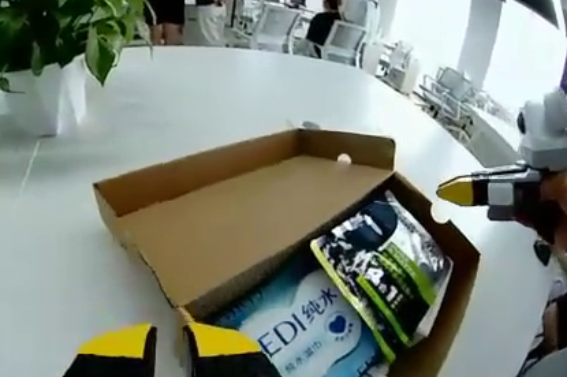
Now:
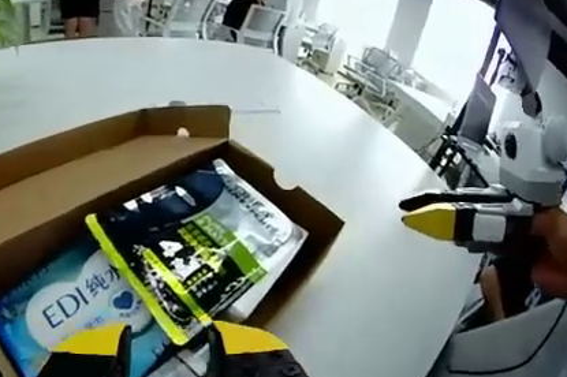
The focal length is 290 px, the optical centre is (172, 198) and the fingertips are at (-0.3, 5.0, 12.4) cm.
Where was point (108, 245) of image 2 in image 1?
[332, 271]
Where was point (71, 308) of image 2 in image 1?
[289, 334]
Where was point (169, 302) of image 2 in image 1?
[381, 325]
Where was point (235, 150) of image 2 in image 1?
[400, 183]
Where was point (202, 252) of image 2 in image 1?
[397, 278]
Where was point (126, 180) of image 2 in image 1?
[335, 208]
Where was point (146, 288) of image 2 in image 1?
[366, 313]
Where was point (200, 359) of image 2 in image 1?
[383, 375]
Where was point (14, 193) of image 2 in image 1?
[189, 206]
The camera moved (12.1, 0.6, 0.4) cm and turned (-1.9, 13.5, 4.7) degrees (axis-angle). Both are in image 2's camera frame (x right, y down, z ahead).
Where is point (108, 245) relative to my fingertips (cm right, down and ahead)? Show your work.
Same point in image 1: (332, 271)
Lens distortion: too large to triangulate
Depth by eye ≈ 20.6 cm
Right of the camera ≈ -4.7 cm
Down from the camera ≈ 3.4 cm
From the fingertips = (right, down, depth) - fingertips = (-4.7, 3.4, 20.6) - (-0.3, 5.0, 12.4) = (-4.4, -1.6, 8.2) cm
Between the fingers? no
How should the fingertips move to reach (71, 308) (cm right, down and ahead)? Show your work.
Same point in image 1: (289, 334)
Lens distortion: too large to triangulate
Depth by eye ≈ 19.4 cm
Right of the camera ≈ -7.5 cm
Down from the camera ≈ 8.1 cm
From the fingertips = (right, down, depth) - fingertips = (-7.5, 8.1, 19.4) - (-0.3, 5.0, 12.4) = (-7.2, 3.1, 7.0) cm
Between the fingers? no
